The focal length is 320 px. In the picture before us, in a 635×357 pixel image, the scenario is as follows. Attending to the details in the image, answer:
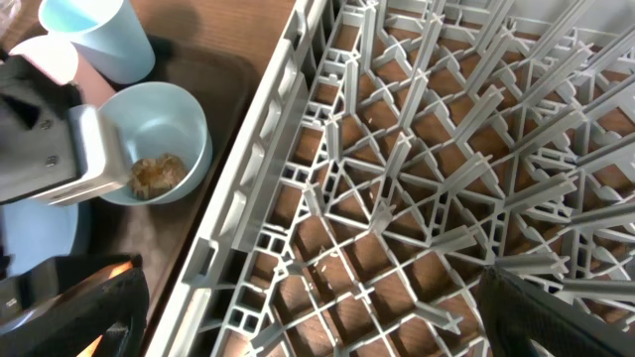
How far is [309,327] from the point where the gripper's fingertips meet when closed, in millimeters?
199

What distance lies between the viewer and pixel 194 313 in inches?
8.74

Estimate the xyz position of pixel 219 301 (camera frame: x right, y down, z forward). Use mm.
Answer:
(-80, 106, 272)

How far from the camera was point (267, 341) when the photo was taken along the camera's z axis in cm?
24.8

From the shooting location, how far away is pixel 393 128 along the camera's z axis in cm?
30.4

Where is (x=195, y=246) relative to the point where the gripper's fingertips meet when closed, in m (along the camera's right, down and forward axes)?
(-0.075, 0.010, 0.110)

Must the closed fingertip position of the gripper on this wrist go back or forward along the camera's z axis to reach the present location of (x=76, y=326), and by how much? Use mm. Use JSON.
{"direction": "back", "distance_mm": 27}

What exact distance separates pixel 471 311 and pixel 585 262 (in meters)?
0.10

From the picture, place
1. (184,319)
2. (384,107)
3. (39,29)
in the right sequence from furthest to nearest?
(39,29) → (384,107) → (184,319)

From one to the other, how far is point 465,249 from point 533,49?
210mm

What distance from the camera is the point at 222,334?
26.6 centimetres

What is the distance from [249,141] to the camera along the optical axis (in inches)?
8.87

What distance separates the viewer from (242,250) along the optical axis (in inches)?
10.17

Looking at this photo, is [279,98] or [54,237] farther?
[54,237]

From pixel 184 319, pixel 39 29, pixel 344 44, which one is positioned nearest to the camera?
pixel 184 319

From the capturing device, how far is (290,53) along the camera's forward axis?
0.25 metres

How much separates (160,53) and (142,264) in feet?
0.78

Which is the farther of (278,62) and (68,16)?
(68,16)

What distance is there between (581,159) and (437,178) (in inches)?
4.86

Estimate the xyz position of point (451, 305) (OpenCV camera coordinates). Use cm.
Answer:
(11.3, 10.6, 26.3)

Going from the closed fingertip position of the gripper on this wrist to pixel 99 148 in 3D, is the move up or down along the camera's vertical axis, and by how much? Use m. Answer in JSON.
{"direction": "up", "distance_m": 0.049}

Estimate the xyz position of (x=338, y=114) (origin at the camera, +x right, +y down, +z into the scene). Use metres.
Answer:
(0.024, -0.061, 0.317)

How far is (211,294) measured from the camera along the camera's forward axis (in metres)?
0.23

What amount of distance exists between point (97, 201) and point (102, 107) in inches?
3.74

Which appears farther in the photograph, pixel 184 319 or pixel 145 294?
pixel 184 319

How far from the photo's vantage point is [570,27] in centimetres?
28.5

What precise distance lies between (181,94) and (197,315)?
0.663 ft
